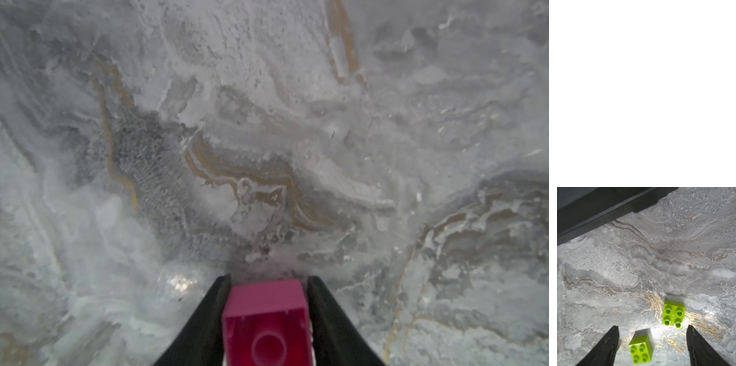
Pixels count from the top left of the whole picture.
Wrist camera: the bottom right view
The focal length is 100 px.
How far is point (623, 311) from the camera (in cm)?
18.7
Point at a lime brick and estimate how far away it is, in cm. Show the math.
Position in the image: (640, 349)
Edge pixels: (629, 350), (651, 346)
Apparent size = sqrt((651 - 629)^2 + (350 - 346)^2) = 22 px
True size ≈ 3.7 cm
Depth = focal length * true size / apparent size = 100 * 3.7 / 22 = 16.8 cm
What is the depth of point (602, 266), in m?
0.188
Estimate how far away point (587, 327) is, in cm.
20.5
